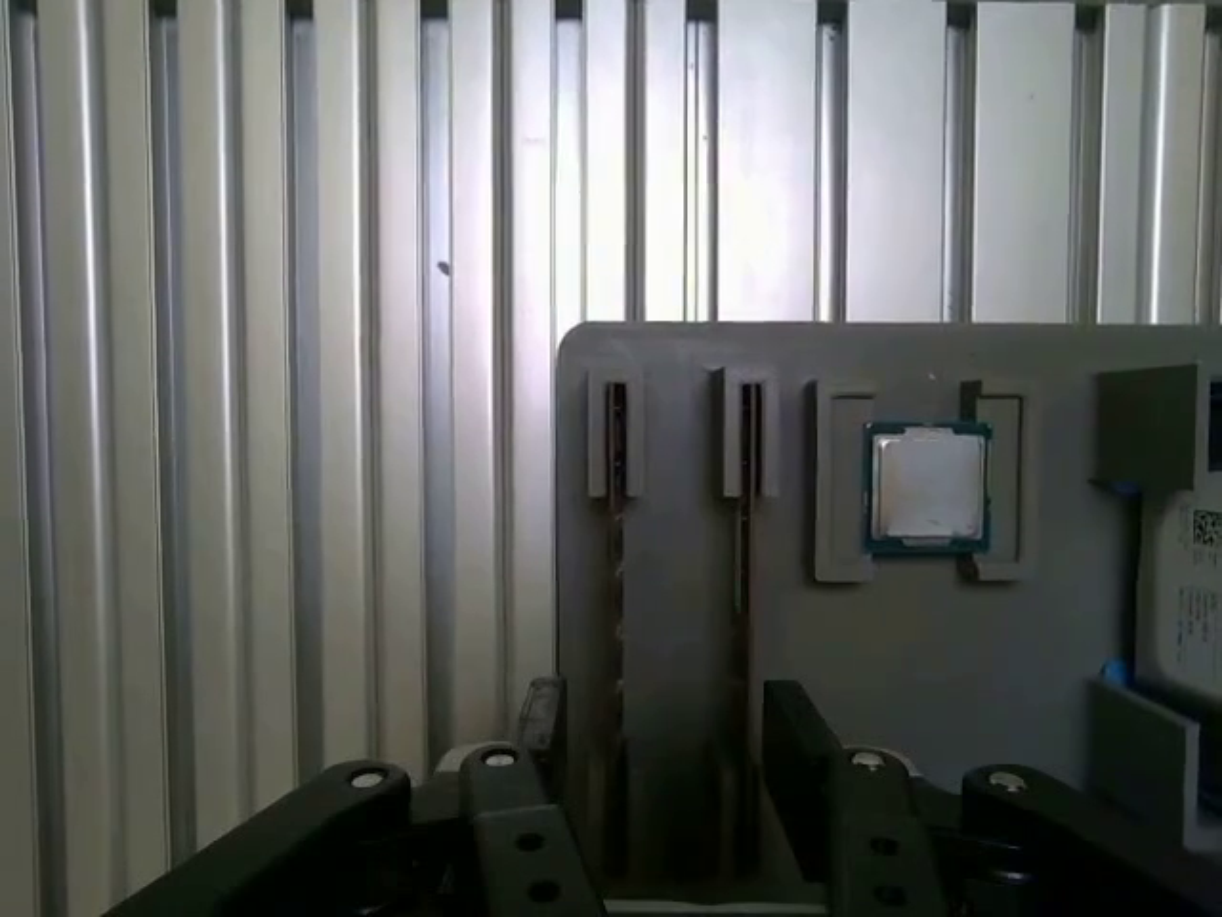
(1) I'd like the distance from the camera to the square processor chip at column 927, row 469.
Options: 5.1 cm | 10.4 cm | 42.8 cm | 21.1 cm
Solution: 21.1 cm
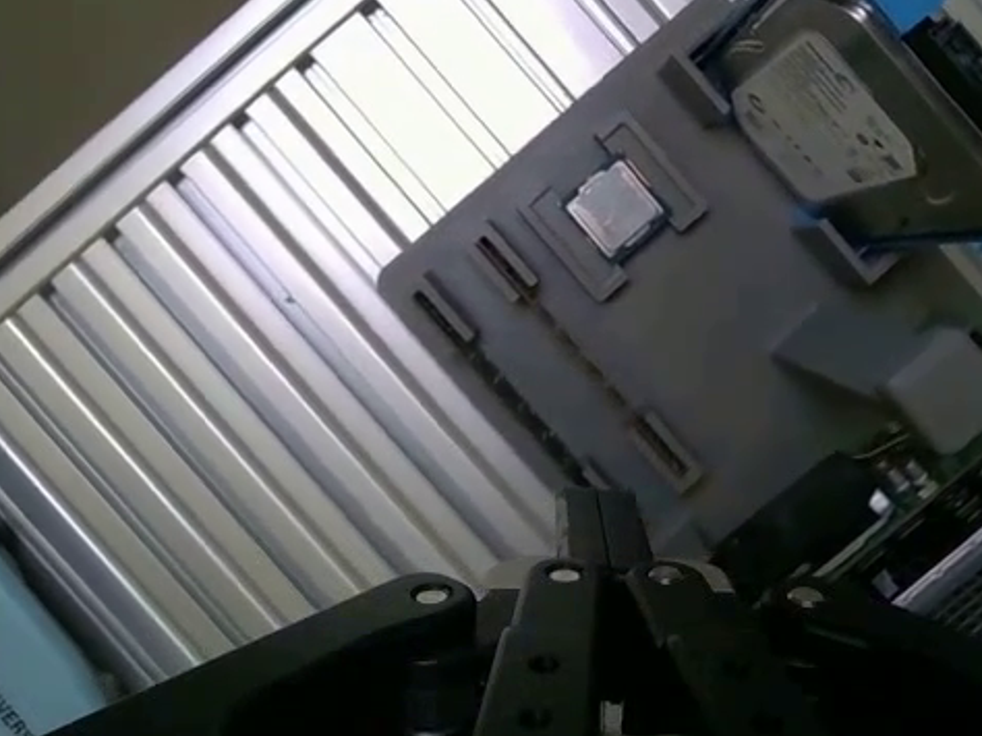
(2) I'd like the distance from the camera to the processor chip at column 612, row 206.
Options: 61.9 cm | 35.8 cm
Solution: 35.8 cm
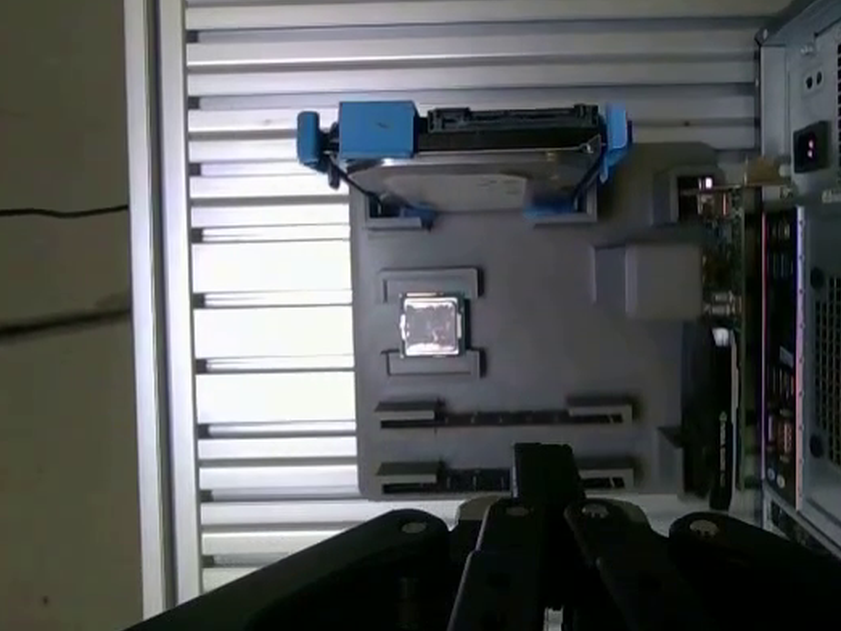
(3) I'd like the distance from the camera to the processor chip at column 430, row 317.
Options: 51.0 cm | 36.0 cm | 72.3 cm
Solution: 36.0 cm
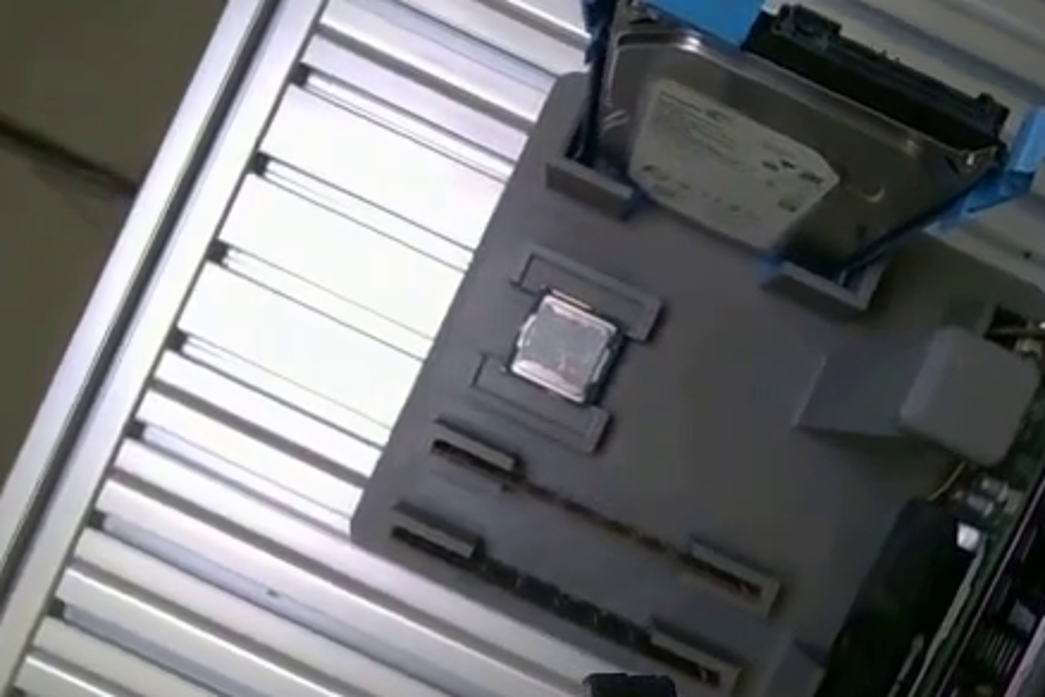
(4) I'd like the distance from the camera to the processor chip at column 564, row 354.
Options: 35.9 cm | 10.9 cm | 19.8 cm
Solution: 35.9 cm
